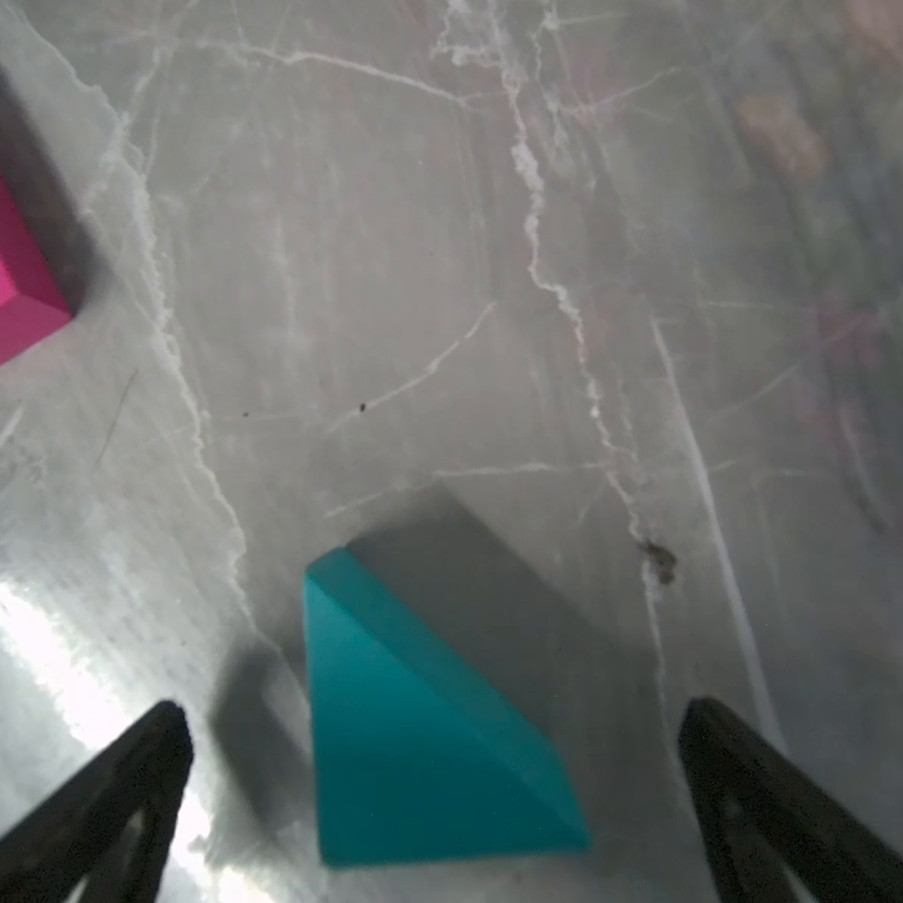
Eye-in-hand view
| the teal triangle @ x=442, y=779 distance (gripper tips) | 1.6 centimeters. |
